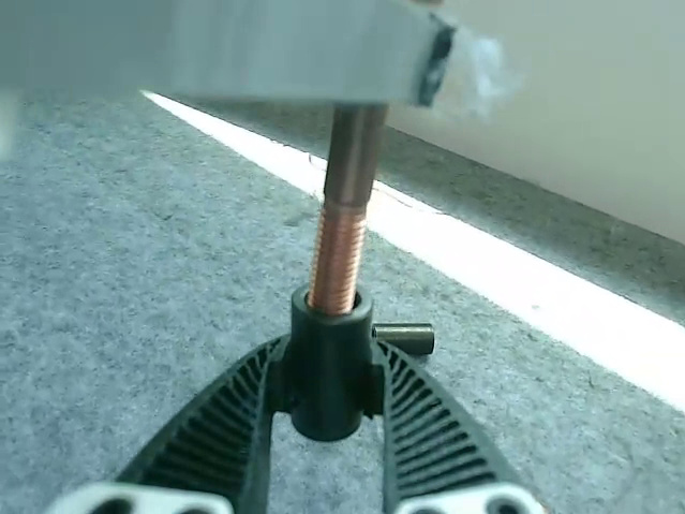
(1) The black sleeve located at 330,364 or the point at 88,141, farther from camera? Answer in a sentence.
Solution: The point at 88,141 is farther.
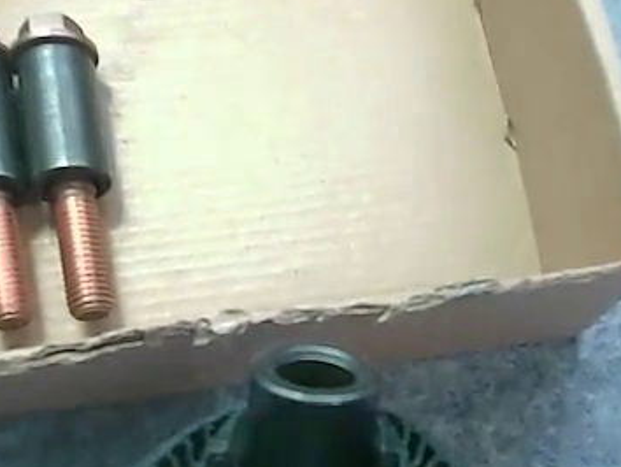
(2) The point at 218,48 or the point at 555,267, farther from camera? Answer in a sentence.
Solution: The point at 218,48 is farther.
